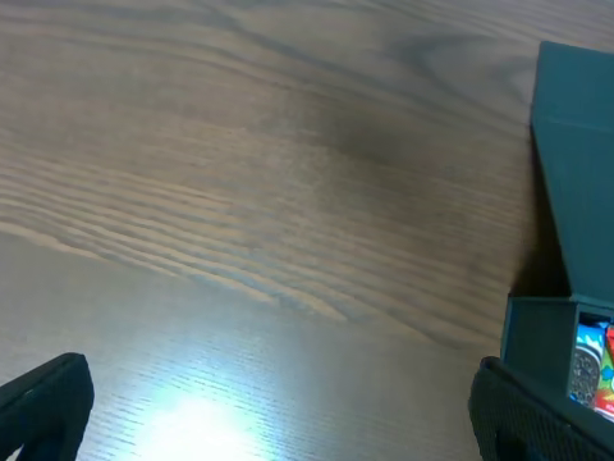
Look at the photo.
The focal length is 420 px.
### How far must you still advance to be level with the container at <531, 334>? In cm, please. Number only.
18.0

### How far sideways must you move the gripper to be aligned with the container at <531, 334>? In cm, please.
19.6 right

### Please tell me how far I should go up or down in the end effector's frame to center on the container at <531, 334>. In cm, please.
13.9 down

